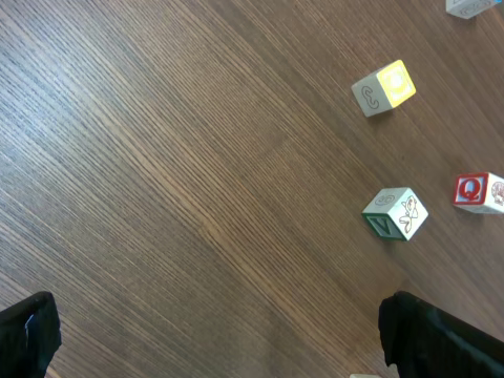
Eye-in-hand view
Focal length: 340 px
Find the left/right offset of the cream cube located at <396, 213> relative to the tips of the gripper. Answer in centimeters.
Right: 13.1cm
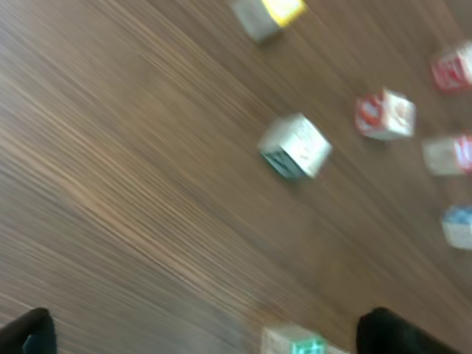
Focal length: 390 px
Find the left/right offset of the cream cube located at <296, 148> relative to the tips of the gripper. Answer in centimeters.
Right: 5.7cm
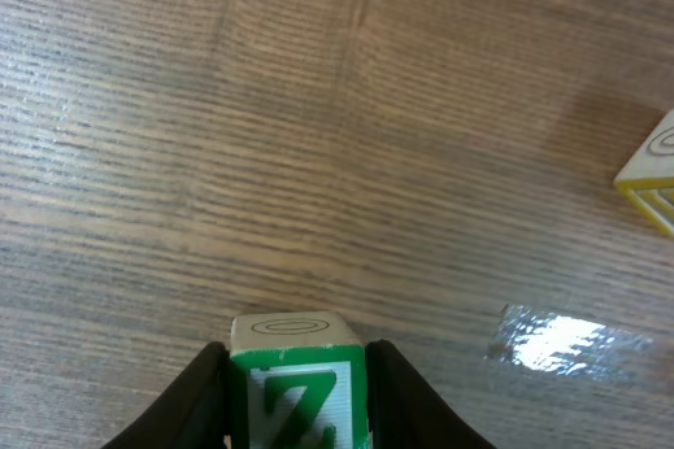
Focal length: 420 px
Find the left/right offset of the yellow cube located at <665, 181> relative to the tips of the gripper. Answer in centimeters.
Right: 10.2cm
